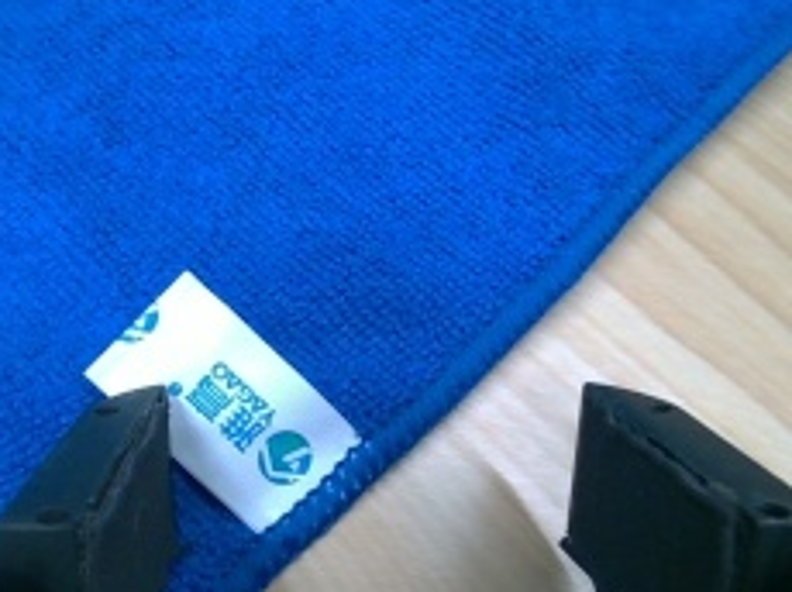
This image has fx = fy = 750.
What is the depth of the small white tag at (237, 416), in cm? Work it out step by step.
True size ≈ 3.5 cm
Edges: (134, 320), (312, 487)
Apparent size = √((312 − 134)² + (487 − 320)²) = 244 px
Depth = focal length × true size / apparent size = 750 × 3.5 / 244 = 10.8 cm
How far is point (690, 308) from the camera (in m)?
0.13
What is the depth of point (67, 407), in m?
0.10
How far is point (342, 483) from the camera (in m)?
0.11
